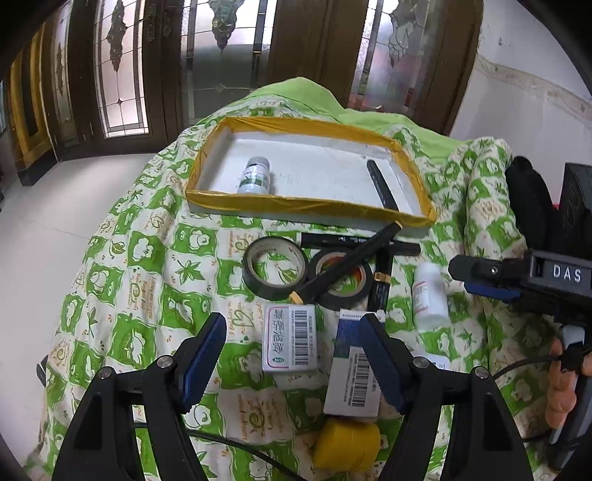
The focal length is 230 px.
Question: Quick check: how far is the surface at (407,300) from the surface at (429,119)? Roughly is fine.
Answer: 119 centimetres.

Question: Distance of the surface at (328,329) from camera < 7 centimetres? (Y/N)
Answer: N.

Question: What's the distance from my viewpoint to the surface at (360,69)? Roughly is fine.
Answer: 78 centimetres.

